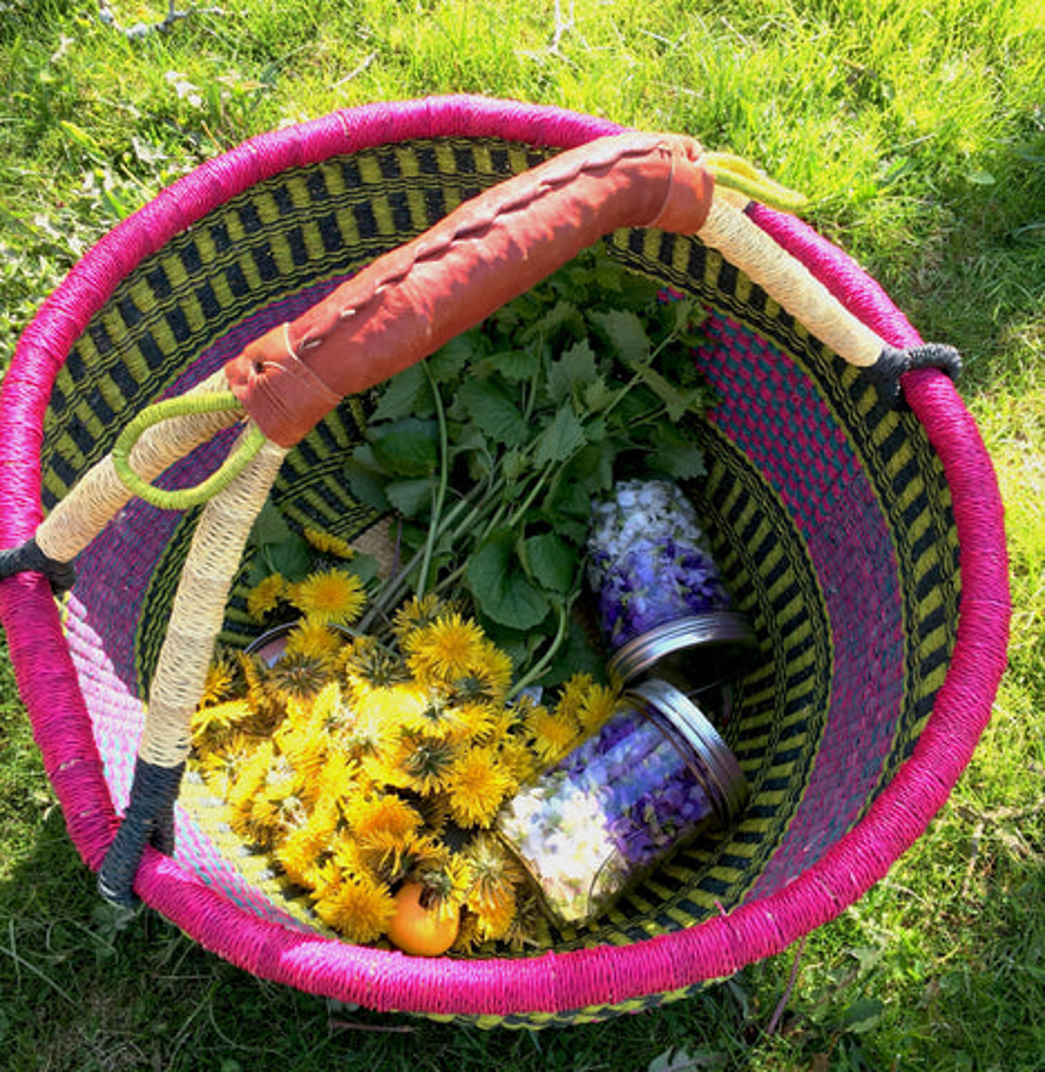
Question: For this image, determine the depth of the beige rope handle at (202, 608).
Options: 113.6cm | 55.6cm
Answer: 55.6cm

Question: Could you tell me how far apart the silver screw lid at (682, 639) and the basket interior at (760, 501) really are?
Options: 18.8cm | 9.6cm
Answer: 9.6cm

Question: Farther one, the green leafy herb at (530, 452) or the orange fabric wrapping at (467, 273)?
Options: the orange fabric wrapping | the green leafy herb
Answer: the green leafy herb

Question: Could you tell me the width of the green leafy herb at (530, 452)?
Options: 13.2cm | 21.8cm
Answer: 13.2cm

